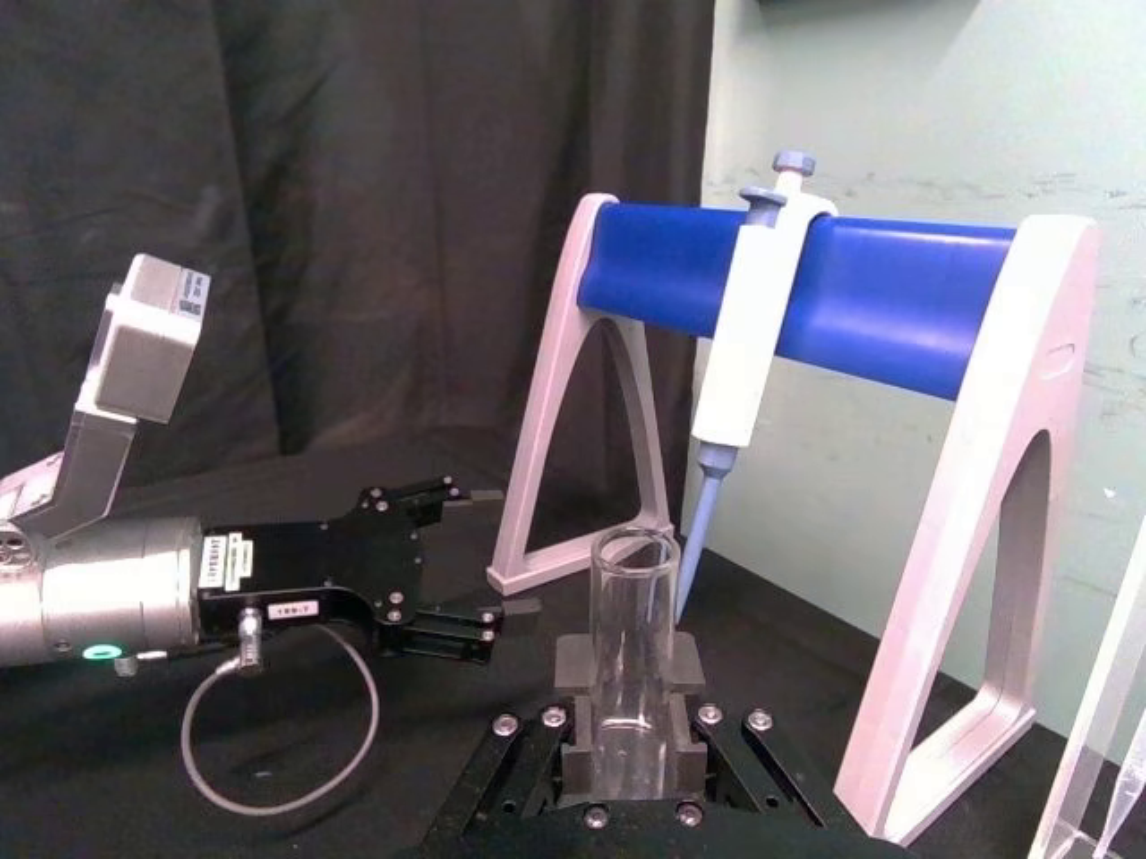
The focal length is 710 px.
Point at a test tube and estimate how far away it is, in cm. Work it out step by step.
Position in the image: (634, 559)
Edge pixels: (595, 663), (668, 663)
Size in pixels = 668 - 595 = 73 px
Actual size ≈ 1.5 cm
Distance from the camera = focal length · actual size / size in pixels = 710 · 1.5 / 73 = 14.6 cm
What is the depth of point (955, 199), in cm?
65.5
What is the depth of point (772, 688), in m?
0.432
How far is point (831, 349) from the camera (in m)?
0.325
